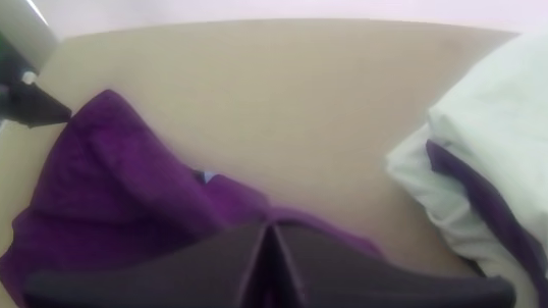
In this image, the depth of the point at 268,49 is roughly 49.0 cm.
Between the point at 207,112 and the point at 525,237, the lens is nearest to the point at 525,237.
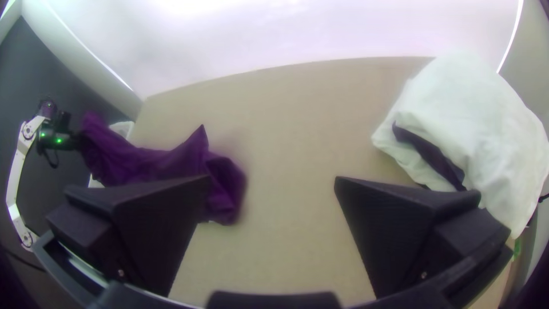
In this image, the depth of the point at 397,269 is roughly 4.8 cm.
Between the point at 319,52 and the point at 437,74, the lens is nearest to the point at 437,74.
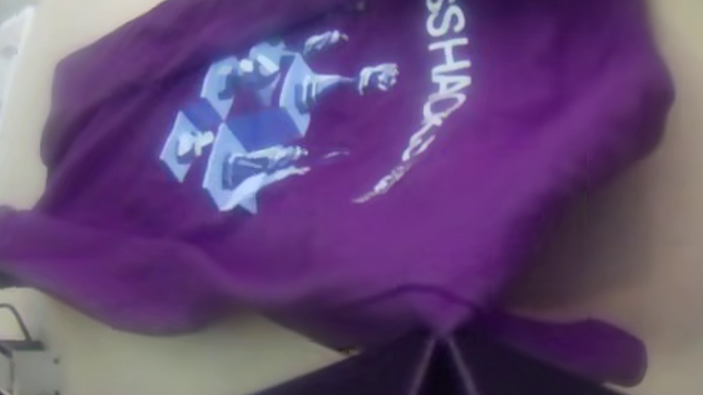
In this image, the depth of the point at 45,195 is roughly 52.0 cm.
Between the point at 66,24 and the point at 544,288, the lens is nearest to the point at 544,288.
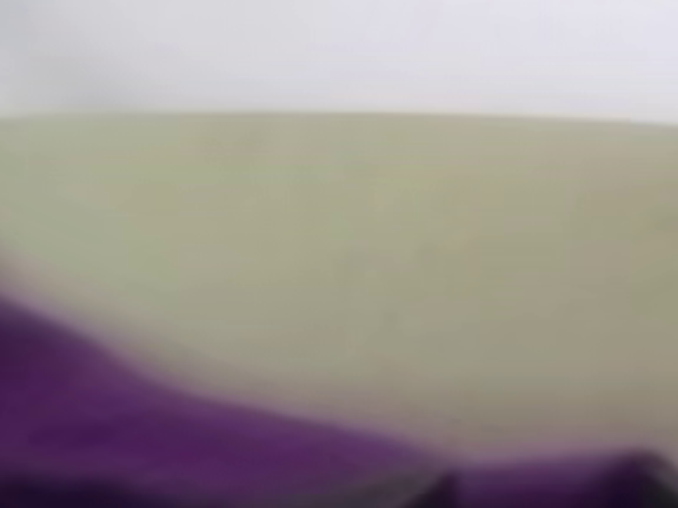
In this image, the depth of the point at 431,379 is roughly 25.6 cm.
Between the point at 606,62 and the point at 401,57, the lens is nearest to the point at 606,62.
